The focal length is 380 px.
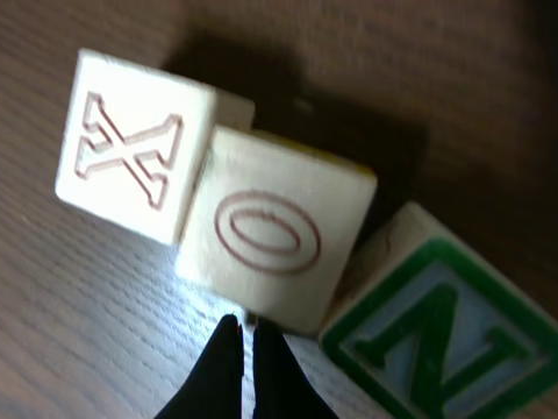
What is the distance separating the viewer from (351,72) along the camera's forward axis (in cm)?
8.8

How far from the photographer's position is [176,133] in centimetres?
6.7

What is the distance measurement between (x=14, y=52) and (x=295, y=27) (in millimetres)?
83

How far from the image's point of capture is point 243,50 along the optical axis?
0.091 m

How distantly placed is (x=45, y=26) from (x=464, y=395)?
13.2 cm

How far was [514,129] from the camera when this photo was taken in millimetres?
84

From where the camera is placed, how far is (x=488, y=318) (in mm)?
64

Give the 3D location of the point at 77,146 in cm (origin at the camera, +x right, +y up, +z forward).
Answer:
(-4.1, 1.3, 7.2)

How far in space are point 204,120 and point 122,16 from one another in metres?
0.053

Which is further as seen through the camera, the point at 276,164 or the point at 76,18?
the point at 76,18

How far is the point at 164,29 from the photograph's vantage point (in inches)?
3.69

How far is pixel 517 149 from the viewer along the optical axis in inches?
3.34

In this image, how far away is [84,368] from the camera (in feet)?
0.386

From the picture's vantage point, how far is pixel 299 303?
0.070 m

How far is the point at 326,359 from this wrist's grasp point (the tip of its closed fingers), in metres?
0.024

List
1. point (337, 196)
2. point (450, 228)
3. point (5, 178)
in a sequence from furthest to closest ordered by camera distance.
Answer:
1. point (5, 178)
2. point (450, 228)
3. point (337, 196)

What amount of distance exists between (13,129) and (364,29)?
0.341 ft

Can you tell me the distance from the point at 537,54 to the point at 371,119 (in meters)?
0.034

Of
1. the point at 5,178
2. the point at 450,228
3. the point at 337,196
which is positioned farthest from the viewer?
the point at 5,178

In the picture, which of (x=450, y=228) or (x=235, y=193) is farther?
(x=450, y=228)

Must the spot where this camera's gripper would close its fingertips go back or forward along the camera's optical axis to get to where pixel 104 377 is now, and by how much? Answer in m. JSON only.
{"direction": "forward", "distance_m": 0.022}

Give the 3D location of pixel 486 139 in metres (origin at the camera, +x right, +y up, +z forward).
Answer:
(0.044, 0.015, 0.086)

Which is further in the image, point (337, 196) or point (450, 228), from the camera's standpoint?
point (450, 228)

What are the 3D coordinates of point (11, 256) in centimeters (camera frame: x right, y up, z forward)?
(-8.9, -1.6, 11.6)

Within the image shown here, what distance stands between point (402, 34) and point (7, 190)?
121mm

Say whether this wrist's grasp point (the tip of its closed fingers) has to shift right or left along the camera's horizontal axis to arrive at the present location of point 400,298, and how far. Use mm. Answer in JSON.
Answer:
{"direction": "right", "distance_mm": 30}

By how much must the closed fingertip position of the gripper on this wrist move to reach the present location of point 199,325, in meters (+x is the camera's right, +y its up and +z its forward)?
(-0.013, 0.001, 0.012)
